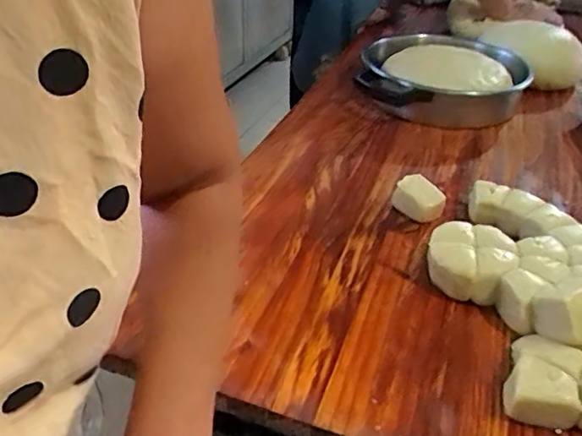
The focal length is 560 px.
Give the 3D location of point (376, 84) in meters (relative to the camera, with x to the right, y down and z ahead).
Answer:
(0.161, -0.250, 1.054)

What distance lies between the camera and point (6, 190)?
218 mm

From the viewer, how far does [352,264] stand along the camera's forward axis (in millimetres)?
695

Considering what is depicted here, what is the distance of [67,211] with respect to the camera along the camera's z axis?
0.779ft

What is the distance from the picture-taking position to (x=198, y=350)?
0.355 meters

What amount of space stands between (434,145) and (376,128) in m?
0.108

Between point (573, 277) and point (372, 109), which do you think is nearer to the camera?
point (573, 277)

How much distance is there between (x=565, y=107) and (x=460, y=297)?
1.985 feet

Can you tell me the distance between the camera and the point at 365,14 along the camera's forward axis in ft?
4.667

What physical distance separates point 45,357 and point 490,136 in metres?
0.880

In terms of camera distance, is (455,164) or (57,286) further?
(455,164)

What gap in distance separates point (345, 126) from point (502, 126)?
0.274 metres

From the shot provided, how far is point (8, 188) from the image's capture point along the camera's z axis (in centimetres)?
21.8

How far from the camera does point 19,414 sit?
10.54 inches

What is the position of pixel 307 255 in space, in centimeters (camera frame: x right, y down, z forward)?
(2.1, 4.8, 70.9)

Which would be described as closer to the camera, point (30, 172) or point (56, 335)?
point (30, 172)

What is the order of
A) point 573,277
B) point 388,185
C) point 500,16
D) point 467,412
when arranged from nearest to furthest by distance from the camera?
point 467,412 → point 573,277 → point 388,185 → point 500,16

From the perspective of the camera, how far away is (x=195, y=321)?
363 mm

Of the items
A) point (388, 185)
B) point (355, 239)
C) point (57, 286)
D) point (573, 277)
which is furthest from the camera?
point (388, 185)

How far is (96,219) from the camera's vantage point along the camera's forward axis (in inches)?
10.07

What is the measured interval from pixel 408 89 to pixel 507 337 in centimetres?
53.7

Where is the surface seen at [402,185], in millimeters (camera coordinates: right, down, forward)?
(159, -46, 800)

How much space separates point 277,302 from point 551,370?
0.938ft
